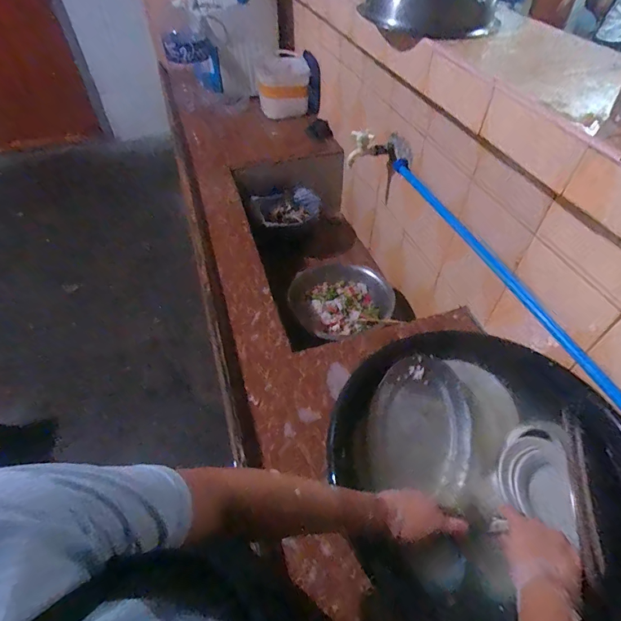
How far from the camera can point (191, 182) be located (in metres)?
1.328

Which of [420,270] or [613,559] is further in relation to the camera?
[420,270]

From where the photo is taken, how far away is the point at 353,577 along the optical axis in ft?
1.976

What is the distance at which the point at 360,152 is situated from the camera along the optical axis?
3.717 ft

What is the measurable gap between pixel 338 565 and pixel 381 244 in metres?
0.996

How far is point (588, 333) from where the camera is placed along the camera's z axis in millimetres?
666

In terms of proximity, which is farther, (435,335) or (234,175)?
(234,175)

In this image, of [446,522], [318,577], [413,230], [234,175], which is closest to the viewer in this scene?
[446,522]

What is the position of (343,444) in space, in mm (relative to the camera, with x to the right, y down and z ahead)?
(52, 213, 614)

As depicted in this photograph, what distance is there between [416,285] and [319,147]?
70.1 cm

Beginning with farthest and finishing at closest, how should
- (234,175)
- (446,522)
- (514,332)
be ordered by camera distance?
(234,175), (514,332), (446,522)

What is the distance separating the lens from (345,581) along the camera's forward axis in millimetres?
601

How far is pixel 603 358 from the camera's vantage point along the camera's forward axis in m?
0.651

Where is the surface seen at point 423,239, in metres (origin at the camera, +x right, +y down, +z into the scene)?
(0.340, -0.214, 1.167)

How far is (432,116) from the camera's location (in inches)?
36.89

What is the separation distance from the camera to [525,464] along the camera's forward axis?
2.022 feet

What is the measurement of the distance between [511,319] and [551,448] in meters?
0.307

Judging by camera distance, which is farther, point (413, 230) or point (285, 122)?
point (285, 122)

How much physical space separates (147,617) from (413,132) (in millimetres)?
1100

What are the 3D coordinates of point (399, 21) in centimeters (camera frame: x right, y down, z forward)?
(19.1, -61.8, 83.0)

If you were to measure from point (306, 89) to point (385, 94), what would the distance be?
0.693 m

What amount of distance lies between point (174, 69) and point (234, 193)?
2.578ft

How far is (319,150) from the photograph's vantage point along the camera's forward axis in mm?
1537
